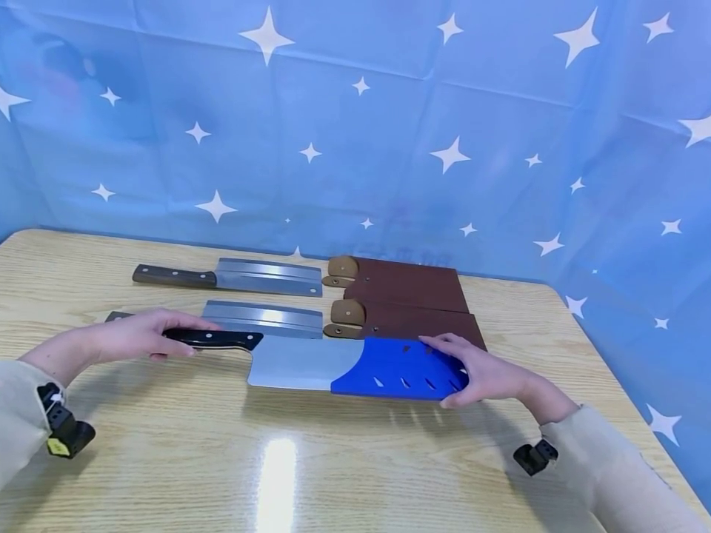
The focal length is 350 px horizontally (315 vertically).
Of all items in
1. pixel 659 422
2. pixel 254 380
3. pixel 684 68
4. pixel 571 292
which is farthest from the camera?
pixel 571 292

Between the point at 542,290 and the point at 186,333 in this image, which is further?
the point at 542,290

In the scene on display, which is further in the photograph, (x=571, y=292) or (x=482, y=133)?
(x=571, y=292)

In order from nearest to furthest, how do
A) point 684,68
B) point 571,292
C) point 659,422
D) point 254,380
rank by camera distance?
point 254,380
point 684,68
point 659,422
point 571,292

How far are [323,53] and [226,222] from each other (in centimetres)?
32.0

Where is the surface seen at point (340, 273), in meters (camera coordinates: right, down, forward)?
(-0.027, 0.015, 0.633)

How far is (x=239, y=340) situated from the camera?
41.8 cm

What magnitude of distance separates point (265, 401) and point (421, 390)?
19.4cm

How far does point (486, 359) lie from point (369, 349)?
14.2 cm

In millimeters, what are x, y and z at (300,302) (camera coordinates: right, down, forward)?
(-89, 65, 564)

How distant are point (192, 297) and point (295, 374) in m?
0.23

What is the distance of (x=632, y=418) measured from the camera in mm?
524

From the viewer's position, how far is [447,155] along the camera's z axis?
1.781 ft

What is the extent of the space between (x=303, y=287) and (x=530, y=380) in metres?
0.36

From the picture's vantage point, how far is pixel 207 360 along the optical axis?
1.515 ft

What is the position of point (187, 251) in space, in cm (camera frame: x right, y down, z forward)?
(-28.7, -2.8, 59.7)

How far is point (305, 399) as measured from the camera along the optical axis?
0.45 metres

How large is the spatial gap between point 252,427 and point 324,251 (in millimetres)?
349

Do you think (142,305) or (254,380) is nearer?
(254,380)

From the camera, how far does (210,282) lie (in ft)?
1.79

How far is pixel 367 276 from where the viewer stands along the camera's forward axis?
63.3 centimetres

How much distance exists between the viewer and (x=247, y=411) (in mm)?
422

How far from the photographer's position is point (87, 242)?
58.0 centimetres
